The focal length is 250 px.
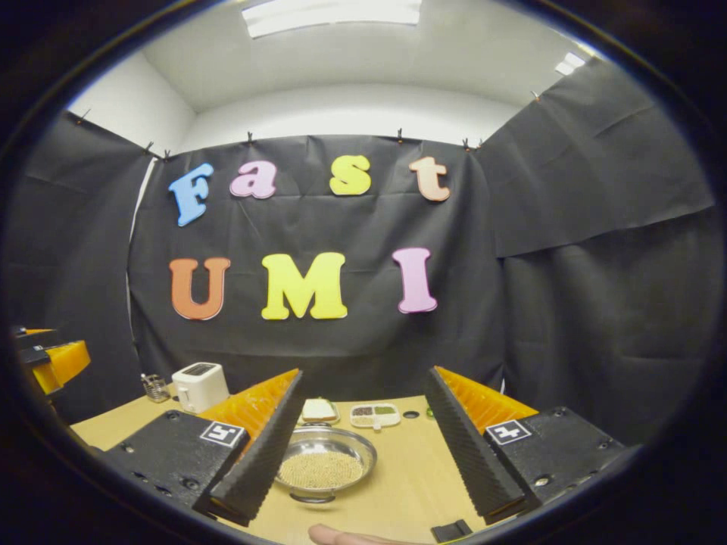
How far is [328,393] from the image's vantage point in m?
0.91

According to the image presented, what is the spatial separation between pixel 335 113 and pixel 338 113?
22 millimetres

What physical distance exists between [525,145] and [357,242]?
0.96 m

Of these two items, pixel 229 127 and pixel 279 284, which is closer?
pixel 279 284

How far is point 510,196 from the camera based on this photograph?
36.65 inches

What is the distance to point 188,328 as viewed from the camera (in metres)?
0.79

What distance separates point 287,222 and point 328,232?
19.5 centimetres

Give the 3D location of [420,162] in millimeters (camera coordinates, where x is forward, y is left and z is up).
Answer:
(1140, -300, 657)

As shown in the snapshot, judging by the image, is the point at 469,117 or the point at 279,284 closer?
the point at 279,284

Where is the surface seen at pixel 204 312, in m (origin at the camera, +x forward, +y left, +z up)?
(0.854, 0.663, -0.188)

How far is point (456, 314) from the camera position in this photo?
3.263ft

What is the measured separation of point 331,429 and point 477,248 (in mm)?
1006

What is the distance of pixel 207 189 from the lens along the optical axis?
91.5 cm

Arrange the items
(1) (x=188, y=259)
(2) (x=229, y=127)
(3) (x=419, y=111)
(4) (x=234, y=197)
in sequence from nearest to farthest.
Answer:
(1) (x=188, y=259), (4) (x=234, y=197), (2) (x=229, y=127), (3) (x=419, y=111)

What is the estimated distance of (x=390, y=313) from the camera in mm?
984

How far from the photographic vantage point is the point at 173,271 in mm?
809

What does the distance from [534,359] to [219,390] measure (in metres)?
1.22

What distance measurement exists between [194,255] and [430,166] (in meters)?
1.24

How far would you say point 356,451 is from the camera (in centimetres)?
46.4

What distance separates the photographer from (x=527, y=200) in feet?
2.71

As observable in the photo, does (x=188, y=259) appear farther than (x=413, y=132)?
No

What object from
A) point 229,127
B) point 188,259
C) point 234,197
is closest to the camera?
point 188,259

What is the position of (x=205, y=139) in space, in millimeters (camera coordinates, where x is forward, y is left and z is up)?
(1214, 1120, 1087)
